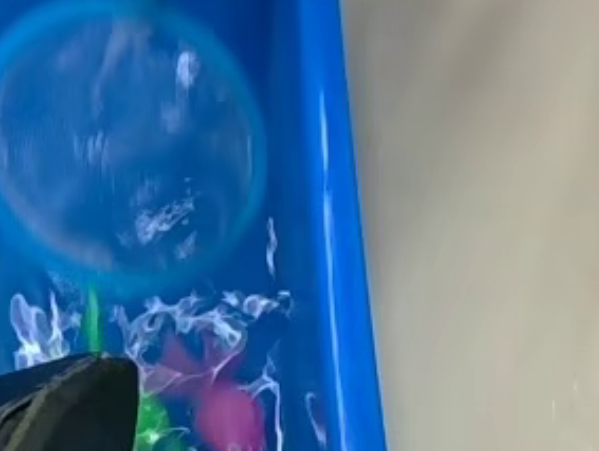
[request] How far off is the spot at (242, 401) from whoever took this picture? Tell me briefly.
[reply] In camera coordinates, the spot at (242, 401) has a depth of 20.6 cm.
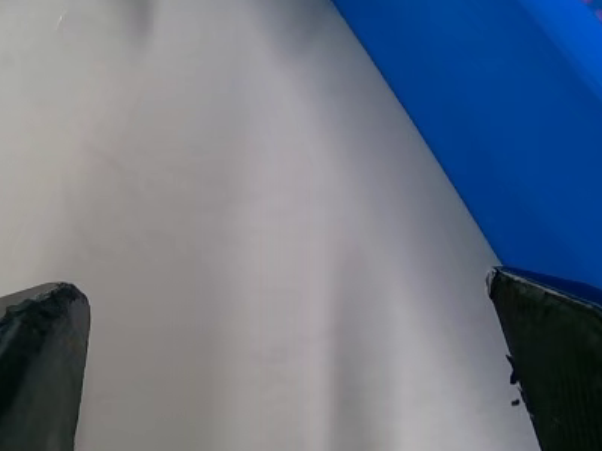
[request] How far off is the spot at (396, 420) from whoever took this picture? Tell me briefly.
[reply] In camera coordinates, the spot at (396, 420) has a depth of 17.6 cm.
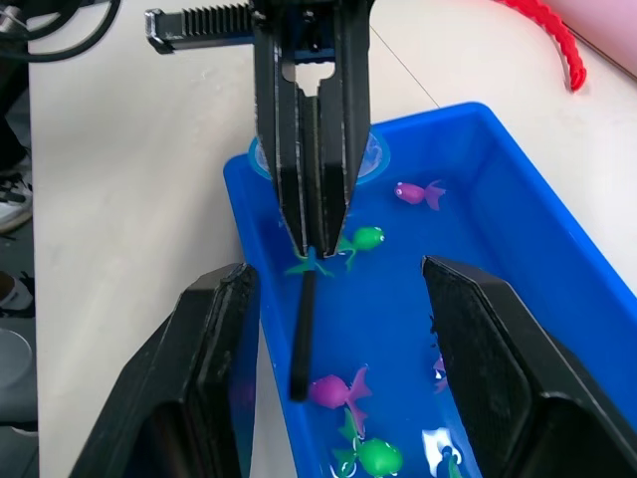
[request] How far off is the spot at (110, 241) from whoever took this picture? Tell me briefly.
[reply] In camera coordinates, the spot at (110, 241) has a depth of 31.4 cm.
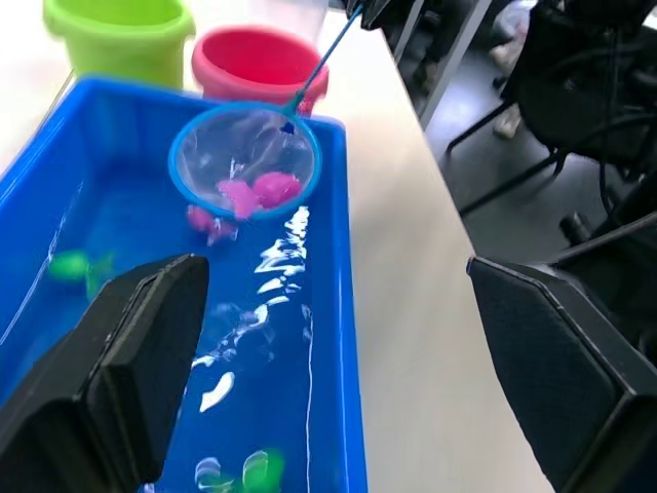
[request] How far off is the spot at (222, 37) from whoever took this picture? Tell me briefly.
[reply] In camera coordinates, the spot at (222, 37) has a depth of 32.8 cm.
